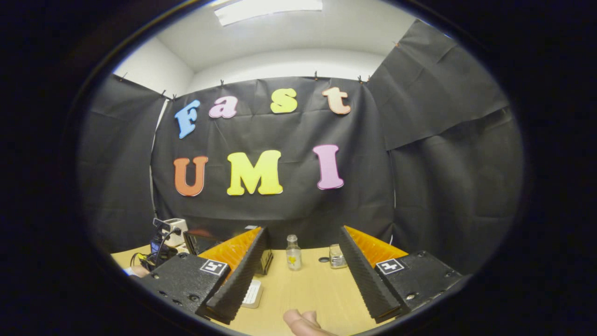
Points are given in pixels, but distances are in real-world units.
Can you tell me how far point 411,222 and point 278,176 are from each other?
0.860m

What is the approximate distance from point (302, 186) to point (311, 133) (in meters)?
0.391

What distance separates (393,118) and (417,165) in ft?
1.276

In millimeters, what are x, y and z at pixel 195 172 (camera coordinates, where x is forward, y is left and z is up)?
(853, 711, -12)

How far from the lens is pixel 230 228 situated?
2.653 feet

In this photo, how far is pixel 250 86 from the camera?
984mm

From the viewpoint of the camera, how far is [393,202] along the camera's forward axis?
0.835 m

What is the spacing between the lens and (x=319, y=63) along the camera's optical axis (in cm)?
131.6

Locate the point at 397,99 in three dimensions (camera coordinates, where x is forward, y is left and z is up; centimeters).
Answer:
(69.4, -61.6, 51.7)

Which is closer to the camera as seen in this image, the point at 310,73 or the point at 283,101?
the point at 283,101

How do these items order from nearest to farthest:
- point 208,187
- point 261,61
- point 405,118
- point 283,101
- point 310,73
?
point 405,118 < point 208,187 < point 283,101 < point 310,73 < point 261,61

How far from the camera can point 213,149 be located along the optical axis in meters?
0.894

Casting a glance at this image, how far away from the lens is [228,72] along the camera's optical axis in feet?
4.392

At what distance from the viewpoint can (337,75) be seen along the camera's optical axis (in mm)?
1112

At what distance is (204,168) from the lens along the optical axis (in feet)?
2.844

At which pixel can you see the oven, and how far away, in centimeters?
(198, 242), 50.3 centimeters

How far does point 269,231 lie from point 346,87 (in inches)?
52.49

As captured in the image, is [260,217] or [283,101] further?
[283,101]
